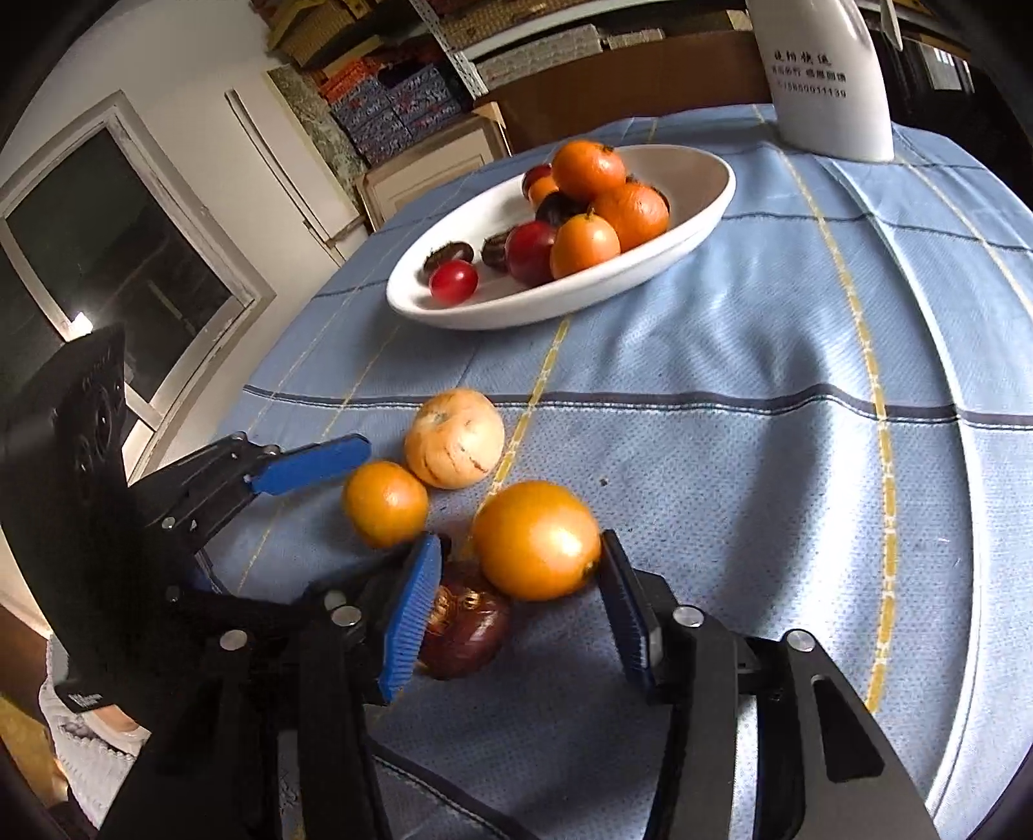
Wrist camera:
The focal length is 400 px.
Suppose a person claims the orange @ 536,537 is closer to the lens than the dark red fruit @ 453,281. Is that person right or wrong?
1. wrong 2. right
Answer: 2
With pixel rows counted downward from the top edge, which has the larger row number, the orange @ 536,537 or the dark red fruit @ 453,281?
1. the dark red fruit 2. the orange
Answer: 2
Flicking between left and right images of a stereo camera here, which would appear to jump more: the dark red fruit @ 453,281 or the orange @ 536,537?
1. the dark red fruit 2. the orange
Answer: 2
